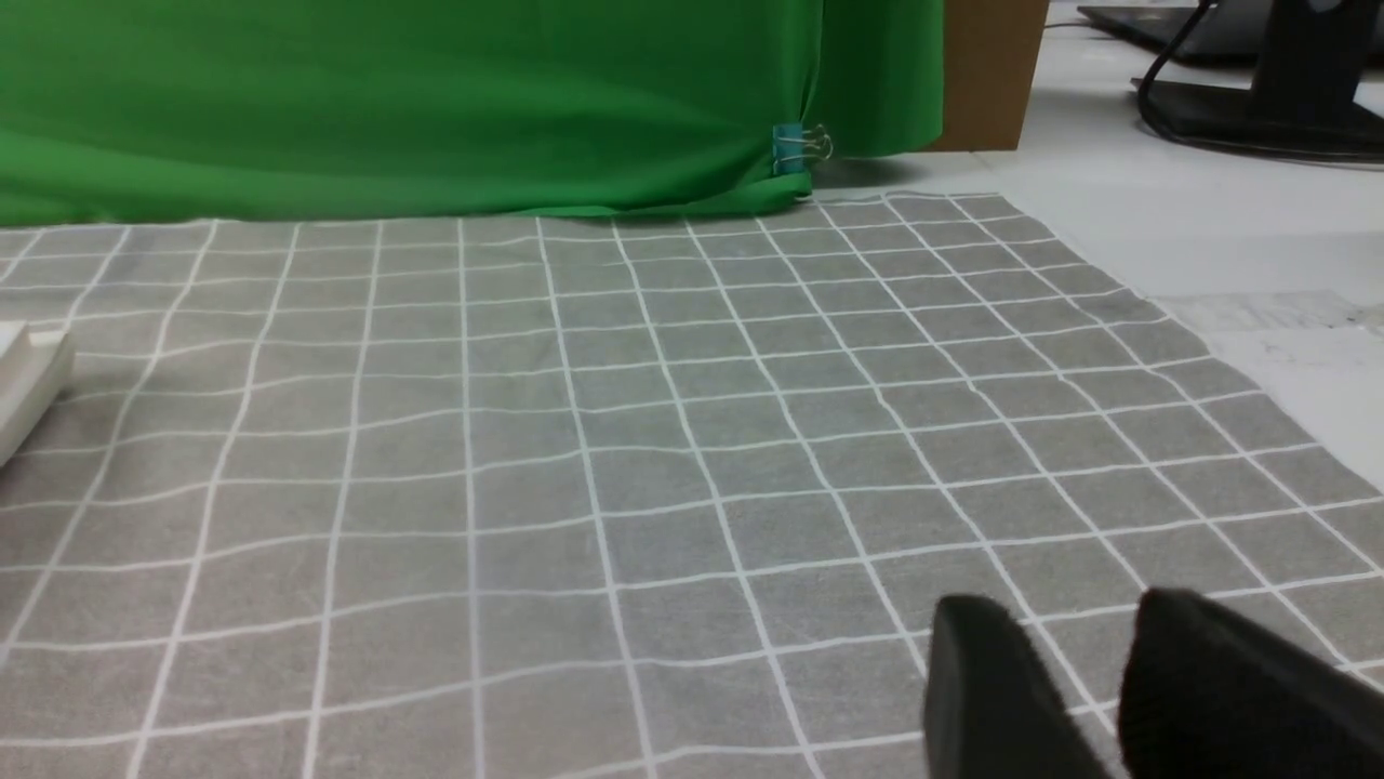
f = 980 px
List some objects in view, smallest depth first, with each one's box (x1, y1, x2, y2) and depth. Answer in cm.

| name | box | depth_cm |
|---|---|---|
| white plastic object | [0, 321, 75, 465] | 39.6 |
| green cloth | [0, 0, 941, 225] | 56.9 |
| brown cardboard box | [924, 0, 1049, 151] | 68.6 |
| black monitor stand | [1147, 0, 1384, 156] | 72.3 |

